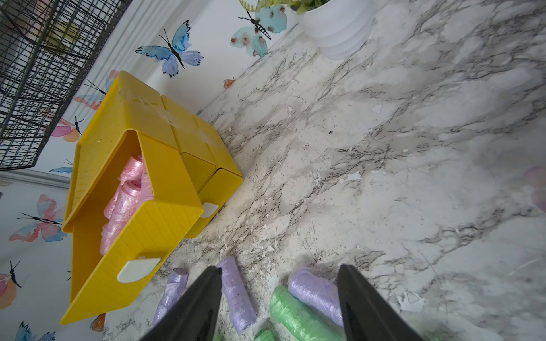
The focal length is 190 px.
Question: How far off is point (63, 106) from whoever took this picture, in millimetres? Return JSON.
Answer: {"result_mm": 351}

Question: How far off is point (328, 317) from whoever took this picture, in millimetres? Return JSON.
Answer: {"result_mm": 260}

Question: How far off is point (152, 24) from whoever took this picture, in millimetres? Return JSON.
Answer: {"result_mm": 412}

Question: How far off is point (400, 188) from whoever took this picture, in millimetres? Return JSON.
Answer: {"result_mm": 256}

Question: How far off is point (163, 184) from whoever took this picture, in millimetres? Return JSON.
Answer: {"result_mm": 211}

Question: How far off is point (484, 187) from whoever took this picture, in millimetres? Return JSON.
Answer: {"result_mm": 213}

